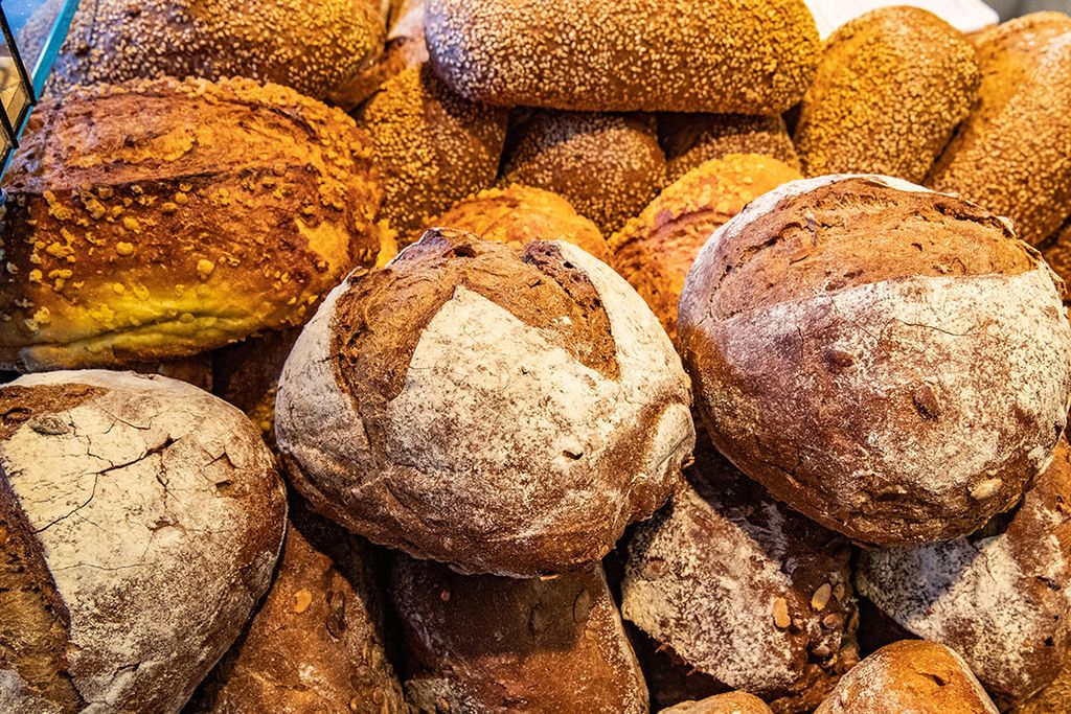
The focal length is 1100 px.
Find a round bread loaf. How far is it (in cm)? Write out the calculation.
Location: (487, 406)
Opposite edges: (278, 393), (689, 418)
Size in the image = √((689 − 278)² + (418 − 393)²) = 412 px
Actual size ≈ 20.0 cm
Distance from the camera = focal length × actual size / size in the image = 1100 × 20.0 / 412 = 53.4 cm
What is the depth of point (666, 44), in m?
0.689
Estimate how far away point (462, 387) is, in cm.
51.4
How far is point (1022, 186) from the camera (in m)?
0.752
